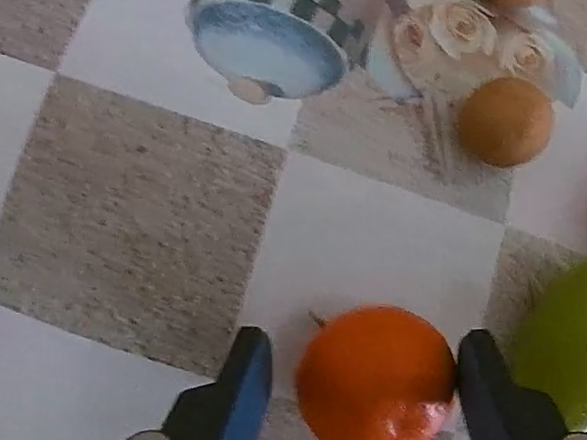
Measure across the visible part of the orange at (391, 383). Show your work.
Real size ≈ 3.4 cm
Endpoints: (295, 383), (453, 383)
Apparent size = 453 - 295 = 158 px
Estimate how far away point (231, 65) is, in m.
0.140
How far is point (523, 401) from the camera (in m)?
0.091
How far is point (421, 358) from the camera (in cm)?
11.1
